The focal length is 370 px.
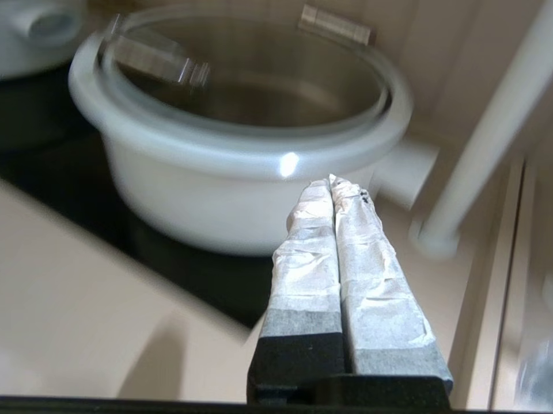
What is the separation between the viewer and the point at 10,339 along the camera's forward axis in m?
0.28

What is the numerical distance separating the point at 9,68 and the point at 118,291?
1.371 ft

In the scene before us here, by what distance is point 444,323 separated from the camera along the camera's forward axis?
0.33m

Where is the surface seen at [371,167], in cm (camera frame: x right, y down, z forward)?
(8.9, -3.7, 34.2)

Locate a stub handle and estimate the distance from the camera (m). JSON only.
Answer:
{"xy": [406, 172], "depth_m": 0.336}

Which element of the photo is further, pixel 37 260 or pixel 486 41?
pixel 486 41

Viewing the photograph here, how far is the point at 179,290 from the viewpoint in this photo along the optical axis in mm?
331

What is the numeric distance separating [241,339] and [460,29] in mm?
467

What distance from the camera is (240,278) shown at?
347mm

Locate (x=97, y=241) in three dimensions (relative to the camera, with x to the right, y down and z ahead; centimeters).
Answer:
(-16.7, 3.3, 35.9)

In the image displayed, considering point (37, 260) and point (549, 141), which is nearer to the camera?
point (37, 260)

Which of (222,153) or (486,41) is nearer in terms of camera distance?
(222,153)

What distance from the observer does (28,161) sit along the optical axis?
43.1 cm

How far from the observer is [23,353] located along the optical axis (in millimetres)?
278

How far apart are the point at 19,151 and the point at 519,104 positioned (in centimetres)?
52.1

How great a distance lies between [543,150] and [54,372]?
2.016 ft

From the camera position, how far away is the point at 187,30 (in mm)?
474

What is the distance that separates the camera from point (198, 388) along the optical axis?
0.27 m
